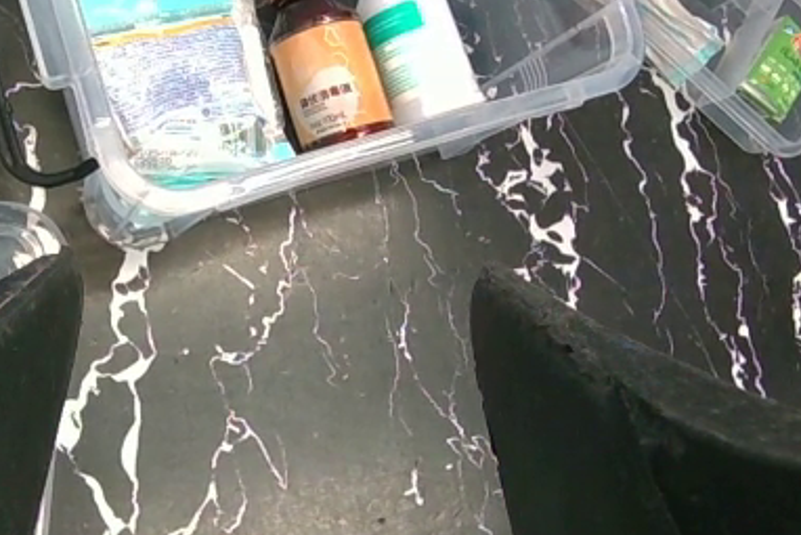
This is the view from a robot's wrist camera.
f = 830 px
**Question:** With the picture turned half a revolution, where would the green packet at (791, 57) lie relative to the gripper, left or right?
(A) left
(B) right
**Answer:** A

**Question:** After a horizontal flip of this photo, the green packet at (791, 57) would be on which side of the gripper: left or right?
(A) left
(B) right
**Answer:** A

